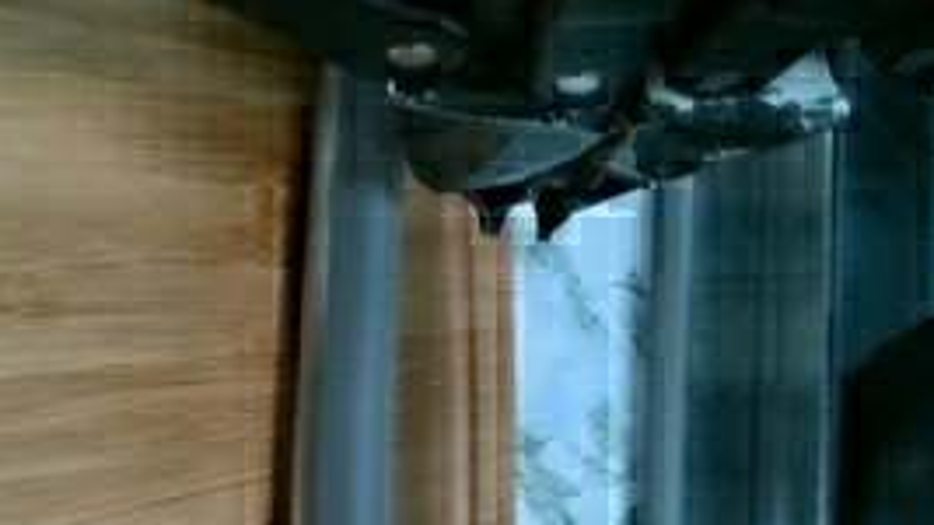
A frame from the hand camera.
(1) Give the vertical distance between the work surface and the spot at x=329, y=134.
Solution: about 3.2cm
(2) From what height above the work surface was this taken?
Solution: about 16.0cm
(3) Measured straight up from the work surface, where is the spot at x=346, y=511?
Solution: about 3.7cm
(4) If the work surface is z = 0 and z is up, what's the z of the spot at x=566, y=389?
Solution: about 0.0cm
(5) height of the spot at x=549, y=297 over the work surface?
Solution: about 0.0cm
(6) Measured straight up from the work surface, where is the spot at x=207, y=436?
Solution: about 2.4cm
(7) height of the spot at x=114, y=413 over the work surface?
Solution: about 2.5cm
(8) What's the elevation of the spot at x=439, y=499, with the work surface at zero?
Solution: about 2.1cm
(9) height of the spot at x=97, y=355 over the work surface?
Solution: about 2.5cm
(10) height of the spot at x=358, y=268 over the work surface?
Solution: about 3.7cm
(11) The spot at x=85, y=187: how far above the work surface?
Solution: about 2.5cm
